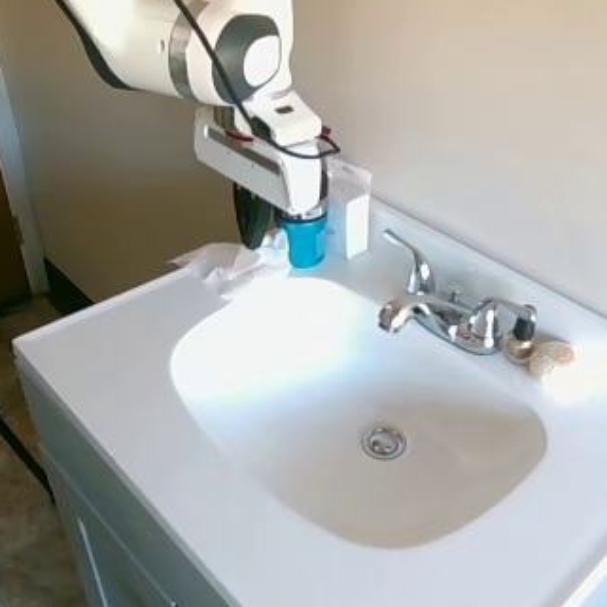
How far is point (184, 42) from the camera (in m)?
0.677
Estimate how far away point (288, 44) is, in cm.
78.4
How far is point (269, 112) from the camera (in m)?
0.790
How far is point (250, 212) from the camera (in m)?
0.894
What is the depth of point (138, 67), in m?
0.704
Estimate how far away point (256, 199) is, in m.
0.875
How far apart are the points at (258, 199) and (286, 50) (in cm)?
17.7
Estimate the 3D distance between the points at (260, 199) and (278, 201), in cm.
5.2
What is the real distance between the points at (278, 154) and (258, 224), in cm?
13.8
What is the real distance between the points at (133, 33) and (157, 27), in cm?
2.6
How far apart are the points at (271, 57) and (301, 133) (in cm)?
9.0
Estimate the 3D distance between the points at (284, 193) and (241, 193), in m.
0.101
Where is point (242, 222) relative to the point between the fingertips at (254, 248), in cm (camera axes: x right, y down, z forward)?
-1.1, -3.2, -2.3
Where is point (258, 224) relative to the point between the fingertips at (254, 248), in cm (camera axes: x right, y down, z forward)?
1.0, -2.8, -3.6
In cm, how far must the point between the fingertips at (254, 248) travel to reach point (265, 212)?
6.0
